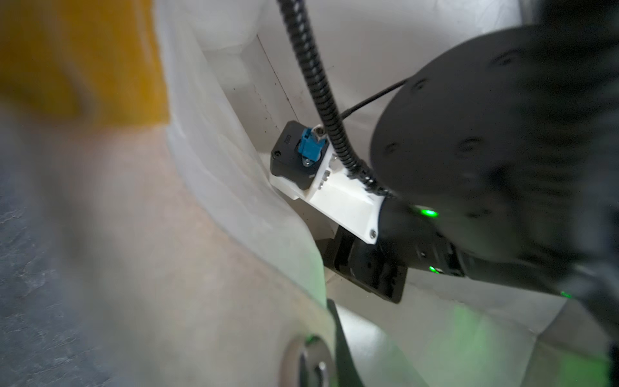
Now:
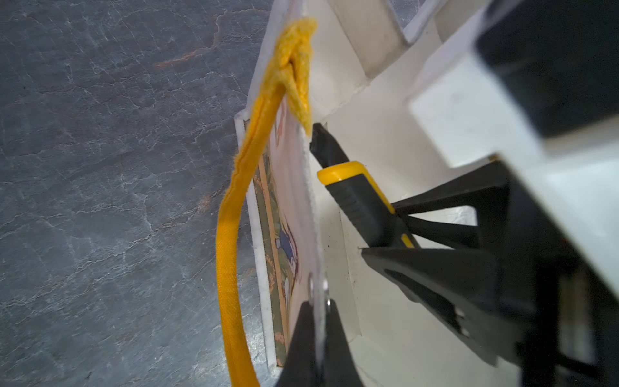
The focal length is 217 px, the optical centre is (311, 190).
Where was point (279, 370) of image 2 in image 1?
moved
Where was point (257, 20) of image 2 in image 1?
out of view
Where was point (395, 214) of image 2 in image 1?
moved
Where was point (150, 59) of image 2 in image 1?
out of view
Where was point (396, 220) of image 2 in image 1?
moved
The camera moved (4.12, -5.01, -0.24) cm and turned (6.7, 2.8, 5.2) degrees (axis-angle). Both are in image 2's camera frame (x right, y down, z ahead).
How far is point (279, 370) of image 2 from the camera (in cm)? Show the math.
Match in image 1: it moved, so can't triangulate
Depth by eye ~ 6.3 cm
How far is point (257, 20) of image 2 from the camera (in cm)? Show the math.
Match in image 1: out of view, so can't triangulate
Depth by eye ~ 31.9 cm
